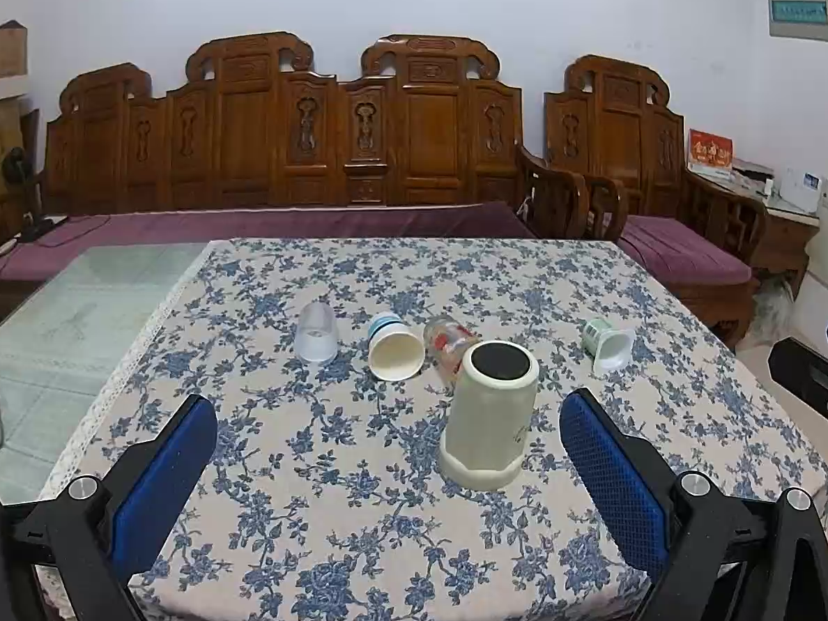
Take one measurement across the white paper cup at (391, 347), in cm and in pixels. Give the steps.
Real size ≈ 7.2 cm
Edge pixels: (368, 347), (424, 347)
Size in pixels = 424 - 368 = 56 px
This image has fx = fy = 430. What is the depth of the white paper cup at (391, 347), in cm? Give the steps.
Depth = focal length × real size / size in pixels = 430 × 7.2 / 56 = 55.3 cm
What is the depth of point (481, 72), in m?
1.50
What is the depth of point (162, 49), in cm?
143.9
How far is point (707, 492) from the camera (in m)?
0.06
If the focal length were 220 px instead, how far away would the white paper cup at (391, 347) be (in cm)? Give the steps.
Depth = focal length × real size / size in pixels = 220 × 7.2 / 56 = 28.3 cm
